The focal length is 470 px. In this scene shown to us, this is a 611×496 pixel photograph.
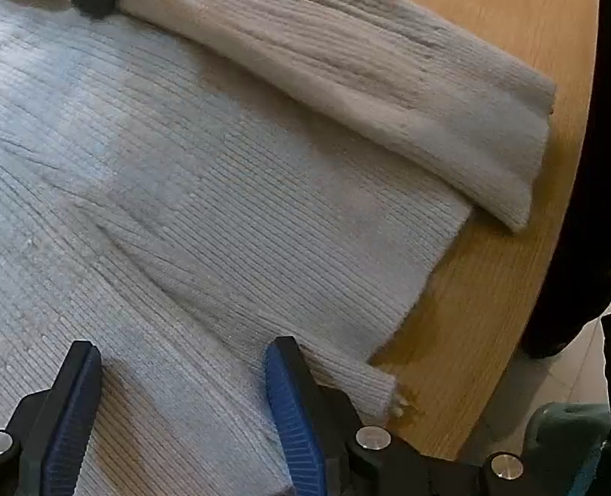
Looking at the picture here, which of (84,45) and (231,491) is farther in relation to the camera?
(84,45)

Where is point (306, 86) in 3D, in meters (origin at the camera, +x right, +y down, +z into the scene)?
(0.002, -0.053, 0.148)

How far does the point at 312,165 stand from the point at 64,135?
0.086 m

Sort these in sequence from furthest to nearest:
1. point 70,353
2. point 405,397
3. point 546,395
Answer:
point 546,395 → point 405,397 → point 70,353

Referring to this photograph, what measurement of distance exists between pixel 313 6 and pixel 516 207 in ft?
0.343

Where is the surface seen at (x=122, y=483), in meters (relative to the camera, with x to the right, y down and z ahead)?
(-0.049, 0.070, 0.116)

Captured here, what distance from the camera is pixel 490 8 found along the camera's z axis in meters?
0.191

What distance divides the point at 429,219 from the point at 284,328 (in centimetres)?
5.8

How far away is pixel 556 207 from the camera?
157 mm

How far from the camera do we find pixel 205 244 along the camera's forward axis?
13.9 centimetres

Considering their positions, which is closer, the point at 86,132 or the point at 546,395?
the point at 86,132

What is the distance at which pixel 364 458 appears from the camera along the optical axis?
0.080m

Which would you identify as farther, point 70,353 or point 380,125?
point 380,125

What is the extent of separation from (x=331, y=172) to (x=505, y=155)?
0.213 ft

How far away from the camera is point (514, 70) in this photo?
6.33 inches

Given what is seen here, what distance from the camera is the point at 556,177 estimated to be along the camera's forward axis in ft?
0.529

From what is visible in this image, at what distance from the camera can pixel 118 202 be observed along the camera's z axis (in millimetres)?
138

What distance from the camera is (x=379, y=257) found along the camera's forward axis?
5.62 inches

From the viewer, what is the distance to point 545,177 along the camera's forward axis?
0.528 feet

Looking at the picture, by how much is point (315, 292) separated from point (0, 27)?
17.5cm

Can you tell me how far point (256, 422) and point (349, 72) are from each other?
0.385 ft

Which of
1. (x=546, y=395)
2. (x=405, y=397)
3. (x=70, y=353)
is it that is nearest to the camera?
(x=70, y=353)

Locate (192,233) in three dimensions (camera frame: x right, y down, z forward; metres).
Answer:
(-0.034, -0.004, 0.139)
